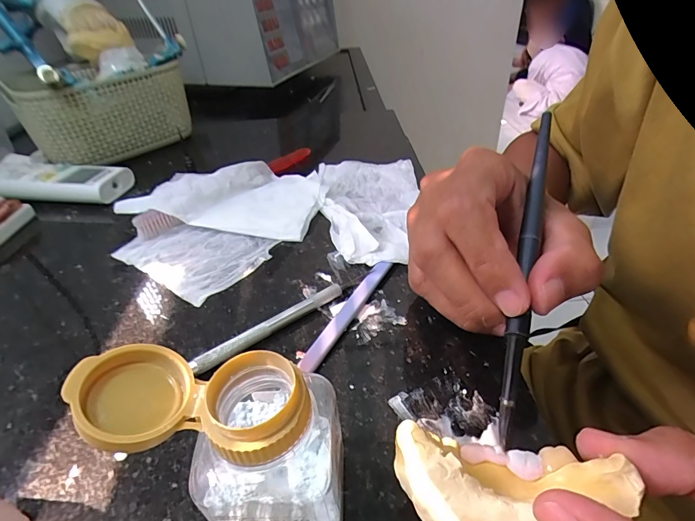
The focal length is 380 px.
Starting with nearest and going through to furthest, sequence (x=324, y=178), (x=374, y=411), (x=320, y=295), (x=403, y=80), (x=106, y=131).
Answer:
(x=374, y=411), (x=320, y=295), (x=324, y=178), (x=106, y=131), (x=403, y=80)

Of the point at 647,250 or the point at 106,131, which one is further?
the point at 106,131

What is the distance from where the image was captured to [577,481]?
0.366 feet

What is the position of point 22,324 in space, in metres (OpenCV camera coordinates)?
(-0.195, 0.039, 0.227)

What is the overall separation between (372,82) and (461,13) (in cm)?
48.9

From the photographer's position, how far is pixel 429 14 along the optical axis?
120.5 cm

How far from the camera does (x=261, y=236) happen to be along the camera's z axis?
0.926 feet

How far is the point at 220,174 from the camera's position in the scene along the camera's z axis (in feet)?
1.098

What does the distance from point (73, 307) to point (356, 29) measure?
0.944 m

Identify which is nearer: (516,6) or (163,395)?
(163,395)

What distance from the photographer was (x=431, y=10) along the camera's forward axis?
1.201m

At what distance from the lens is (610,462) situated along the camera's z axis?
111 mm

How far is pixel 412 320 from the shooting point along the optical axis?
0.211 meters

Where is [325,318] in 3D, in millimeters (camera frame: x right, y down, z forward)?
(-13, 33, 217)

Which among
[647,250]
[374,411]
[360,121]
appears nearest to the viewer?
[374,411]

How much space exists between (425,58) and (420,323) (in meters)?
1.275

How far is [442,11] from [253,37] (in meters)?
0.846

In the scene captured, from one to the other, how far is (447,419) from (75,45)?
47.4cm

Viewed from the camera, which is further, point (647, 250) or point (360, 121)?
point (360, 121)

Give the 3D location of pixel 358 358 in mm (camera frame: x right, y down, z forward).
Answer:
(6, 50, 193)

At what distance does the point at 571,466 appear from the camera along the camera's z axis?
115mm

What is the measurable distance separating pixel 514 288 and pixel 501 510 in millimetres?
71

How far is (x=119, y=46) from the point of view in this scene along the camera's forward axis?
0.395 meters
